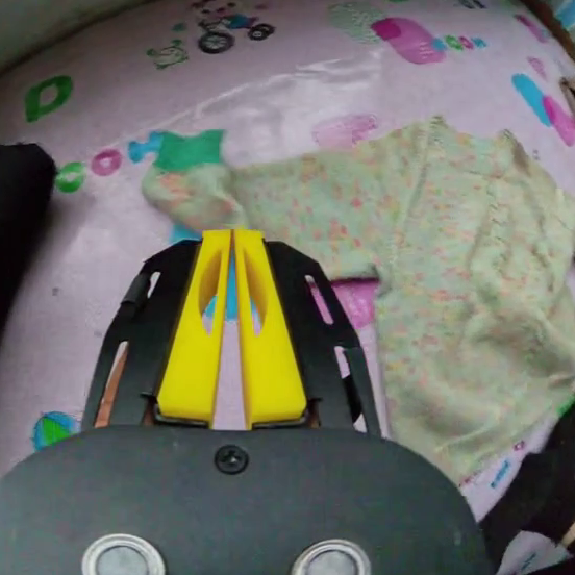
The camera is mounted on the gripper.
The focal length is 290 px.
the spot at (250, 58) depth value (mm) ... 304
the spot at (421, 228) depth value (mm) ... 302
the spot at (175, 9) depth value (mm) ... 303
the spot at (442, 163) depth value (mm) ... 321
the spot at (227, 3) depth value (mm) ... 317
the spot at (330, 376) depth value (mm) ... 76
